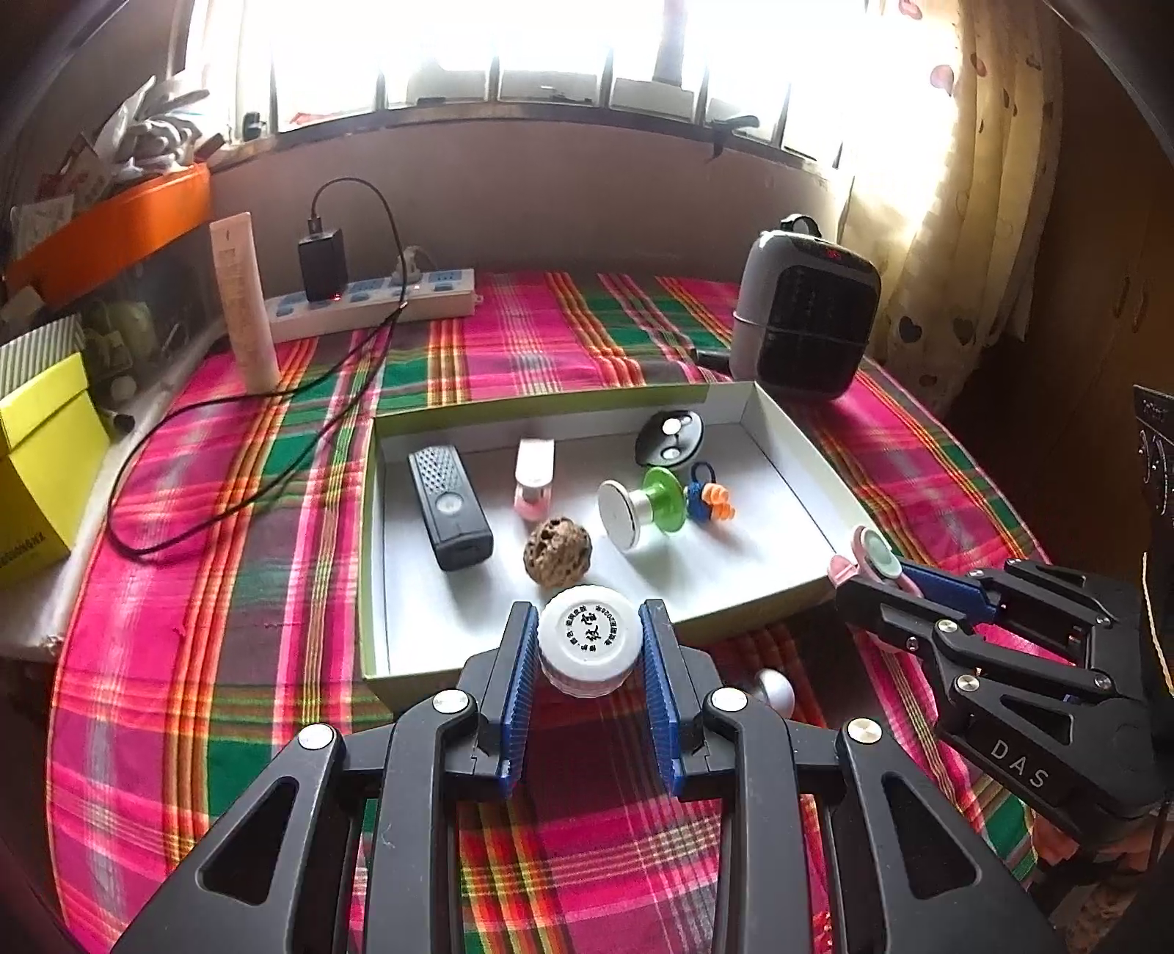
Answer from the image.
Query: If the gripper drifted off the small white round jar seen at (587,637) and ended up over the cream tube seen at (243,301), which way did it drift, right or left?
Result: Left
Query: After img = np.fliplr(img), which side of the white knob seen at (773,690) is the cream tube seen at (243,301) on, left or right?
Result: Right
Query: If you average the pixel positions of the white knob seen at (773,690) and the small white round jar seen at (587,637), is the result to the left or right of the small white round jar seen at (587,637)?
Result: Right
Query: Would taping a card over the right half of the image leave the shallow white box seen at (368,587) mostly uncovered?
Result: Yes
Query: If an object sitting exactly at the photo's centre swapped places with the grey heater seen at (803,323), which way would that object move, right or left?
Result: Right
